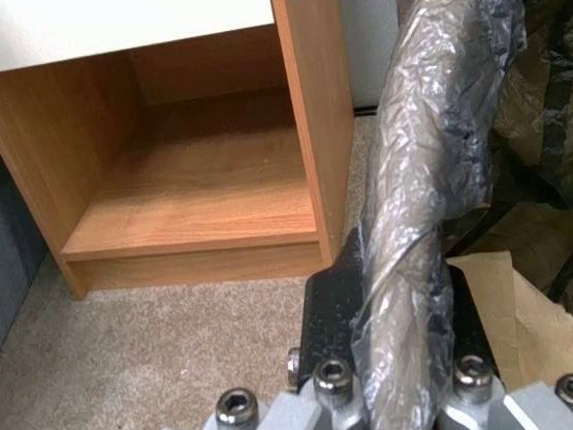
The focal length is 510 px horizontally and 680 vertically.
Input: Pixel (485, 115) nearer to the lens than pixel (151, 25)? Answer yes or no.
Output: Yes
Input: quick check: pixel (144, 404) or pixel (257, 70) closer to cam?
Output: Between pixel (144, 404) and pixel (257, 70), the one closer to the camera is pixel (144, 404).
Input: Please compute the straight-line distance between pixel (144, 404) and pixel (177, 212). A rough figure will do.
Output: distance from pixel (144, 404) to pixel (177, 212) is roughly 0.19 meters
